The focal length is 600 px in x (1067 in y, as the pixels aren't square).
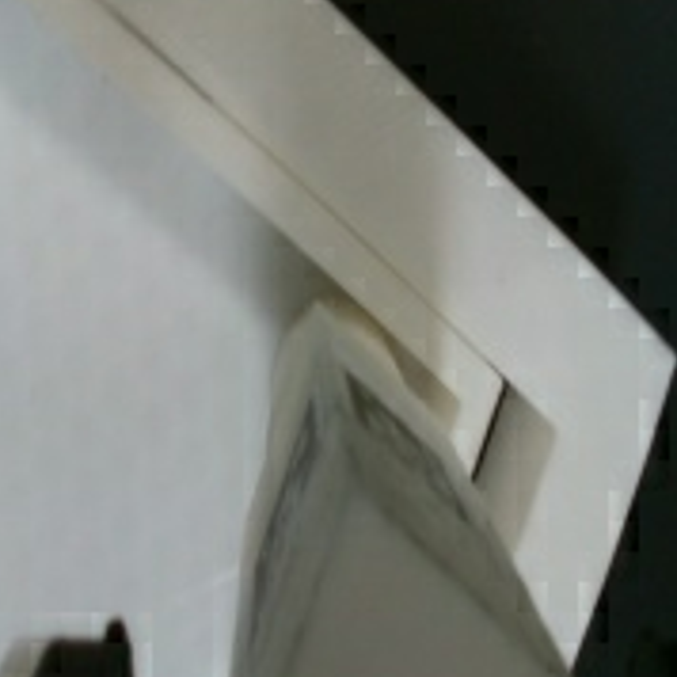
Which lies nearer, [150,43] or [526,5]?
[150,43]

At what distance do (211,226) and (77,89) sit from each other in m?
0.034

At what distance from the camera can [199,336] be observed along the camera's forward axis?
14.8cm

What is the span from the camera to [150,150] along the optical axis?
5.61 inches

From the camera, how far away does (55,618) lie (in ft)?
0.502

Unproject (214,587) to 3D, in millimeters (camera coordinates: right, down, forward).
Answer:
(-32, 36, 155)

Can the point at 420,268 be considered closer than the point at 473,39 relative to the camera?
Yes

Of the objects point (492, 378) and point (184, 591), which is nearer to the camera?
point (492, 378)

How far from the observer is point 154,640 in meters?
0.155

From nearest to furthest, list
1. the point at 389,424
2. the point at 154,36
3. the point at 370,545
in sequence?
the point at 370,545 → the point at 389,424 → the point at 154,36

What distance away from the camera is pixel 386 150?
120 mm

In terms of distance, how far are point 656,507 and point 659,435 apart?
11 millimetres

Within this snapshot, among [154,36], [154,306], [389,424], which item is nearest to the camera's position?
[389,424]

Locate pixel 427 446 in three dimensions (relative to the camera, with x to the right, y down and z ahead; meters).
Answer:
(0.015, 0.010, 0.098)

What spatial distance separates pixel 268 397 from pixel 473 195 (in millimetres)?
59

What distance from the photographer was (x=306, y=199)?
4.75 inches

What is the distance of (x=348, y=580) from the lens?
0.198 ft

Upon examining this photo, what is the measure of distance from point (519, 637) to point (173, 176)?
0.107 metres

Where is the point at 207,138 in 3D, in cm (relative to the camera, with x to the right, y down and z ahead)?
(-2.6, -2.2, 11.9)

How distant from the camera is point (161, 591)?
0.154m

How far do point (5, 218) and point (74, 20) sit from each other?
41 millimetres

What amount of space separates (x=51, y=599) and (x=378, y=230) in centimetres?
10.0

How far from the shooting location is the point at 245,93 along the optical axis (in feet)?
0.386
